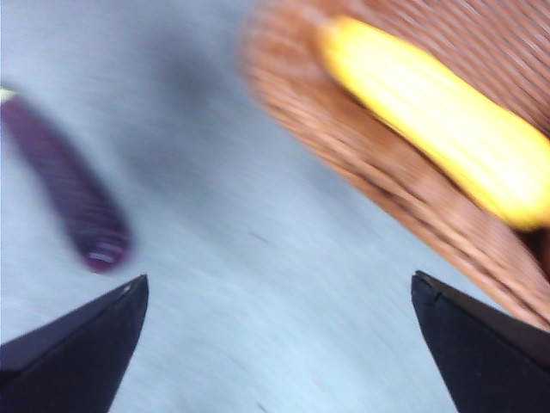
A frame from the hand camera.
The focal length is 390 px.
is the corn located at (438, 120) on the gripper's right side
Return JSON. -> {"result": true}
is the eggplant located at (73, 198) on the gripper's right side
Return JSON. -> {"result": false}
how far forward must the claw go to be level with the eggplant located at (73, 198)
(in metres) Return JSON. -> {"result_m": 0.138}
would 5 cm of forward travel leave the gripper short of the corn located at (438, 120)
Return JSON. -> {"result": true}
